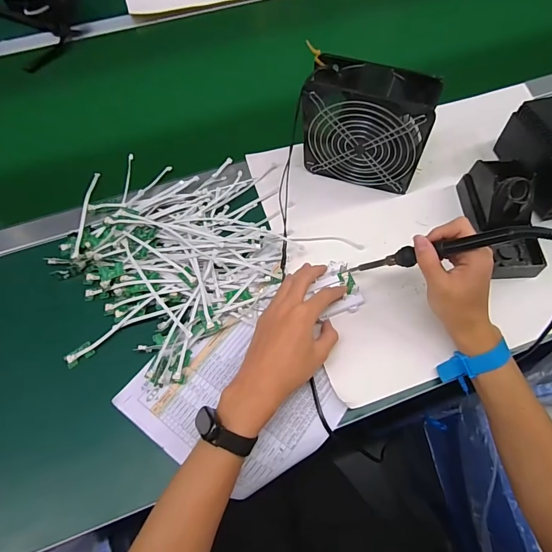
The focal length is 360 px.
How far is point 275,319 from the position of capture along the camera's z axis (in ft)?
1.235

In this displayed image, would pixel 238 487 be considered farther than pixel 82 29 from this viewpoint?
No

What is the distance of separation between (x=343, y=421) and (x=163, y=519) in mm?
186

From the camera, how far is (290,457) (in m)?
0.372

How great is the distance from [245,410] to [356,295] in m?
0.184

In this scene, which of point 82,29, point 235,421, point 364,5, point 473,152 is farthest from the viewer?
point 364,5

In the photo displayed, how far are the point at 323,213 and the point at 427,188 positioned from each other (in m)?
0.158

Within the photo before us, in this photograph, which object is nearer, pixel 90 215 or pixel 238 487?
pixel 238 487

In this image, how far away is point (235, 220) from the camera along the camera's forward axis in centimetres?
49.3

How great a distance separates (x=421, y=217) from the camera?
484mm

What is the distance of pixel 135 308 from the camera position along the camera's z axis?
0.443 meters

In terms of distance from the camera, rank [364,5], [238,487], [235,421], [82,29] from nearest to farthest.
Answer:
[235,421], [238,487], [82,29], [364,5]

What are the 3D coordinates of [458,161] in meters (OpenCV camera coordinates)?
(0.271, -0.170, 0.513)

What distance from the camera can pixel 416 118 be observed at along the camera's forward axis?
1.267 feet

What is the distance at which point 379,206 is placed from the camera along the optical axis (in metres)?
0.494

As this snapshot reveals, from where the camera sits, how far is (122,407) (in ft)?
1.311

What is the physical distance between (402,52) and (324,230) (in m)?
0.746

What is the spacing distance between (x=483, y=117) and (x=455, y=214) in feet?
0.648

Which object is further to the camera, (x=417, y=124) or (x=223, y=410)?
(x=417, y=124)

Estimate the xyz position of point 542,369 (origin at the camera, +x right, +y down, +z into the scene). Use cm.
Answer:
(41.8, 14.7, 52.9)

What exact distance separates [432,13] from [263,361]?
3.202 feet

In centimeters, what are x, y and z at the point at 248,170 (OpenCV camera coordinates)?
(-3.8, -15.3, 53.2)

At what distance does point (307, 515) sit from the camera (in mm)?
477
